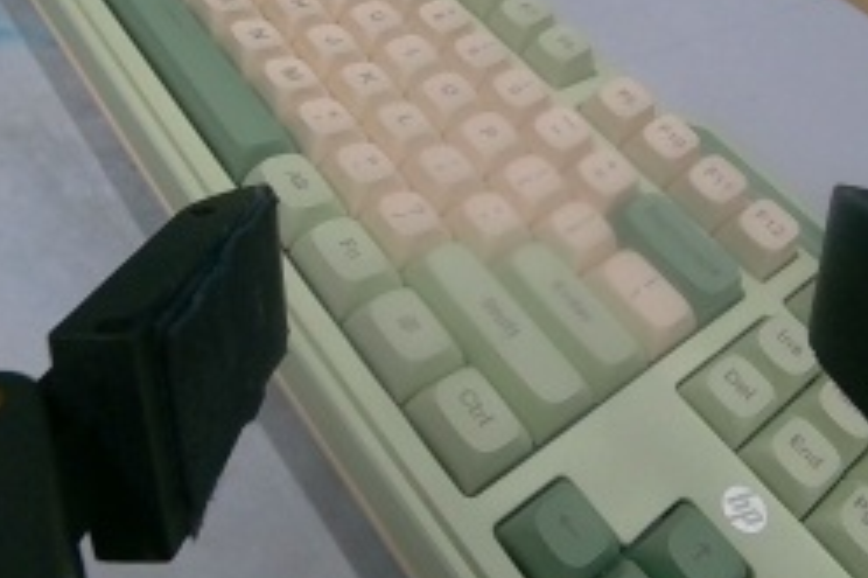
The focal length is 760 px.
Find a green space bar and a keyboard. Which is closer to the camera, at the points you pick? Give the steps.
Green space bar: at (246, 134), depth ≈ 19.1 cm
Keyboard: at (617, 467), depth ≈ 16.1 cm
Compare the depths: 16.1 < 19.1
Answer: keyboard
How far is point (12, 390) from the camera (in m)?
0.065
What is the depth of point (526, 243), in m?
0.194
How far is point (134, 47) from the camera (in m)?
0.212
